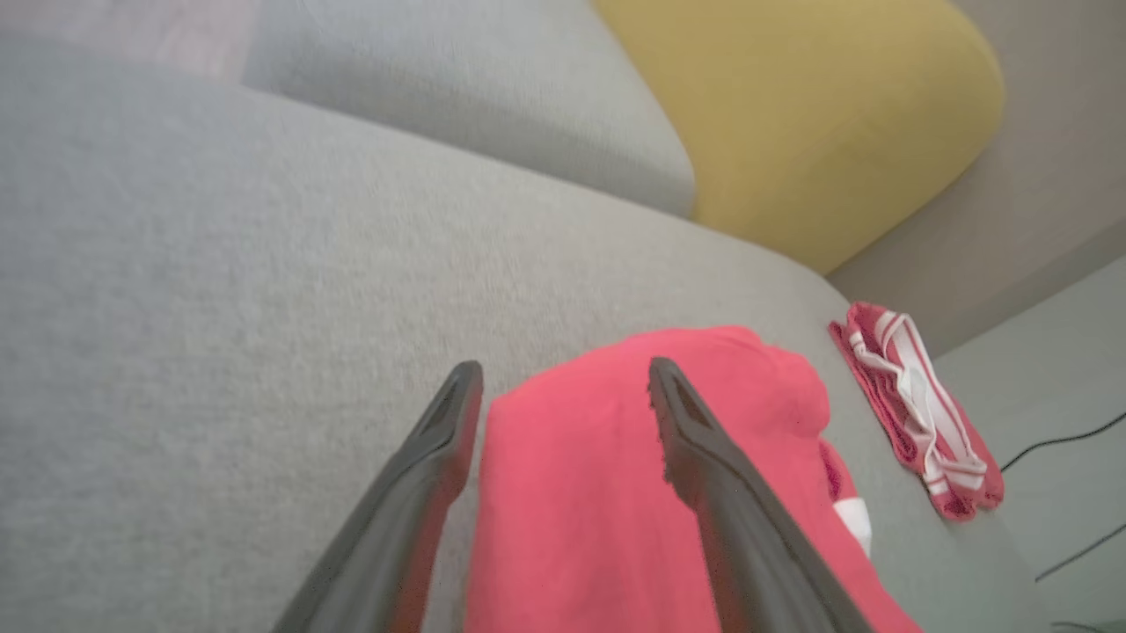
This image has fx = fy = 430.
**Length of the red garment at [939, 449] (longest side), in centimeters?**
19.2 cm.

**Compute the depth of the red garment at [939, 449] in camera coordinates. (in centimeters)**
34.6 cm.

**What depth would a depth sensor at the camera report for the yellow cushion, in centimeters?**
55.0 cm.

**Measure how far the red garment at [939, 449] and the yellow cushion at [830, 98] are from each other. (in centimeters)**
45.8 cm.

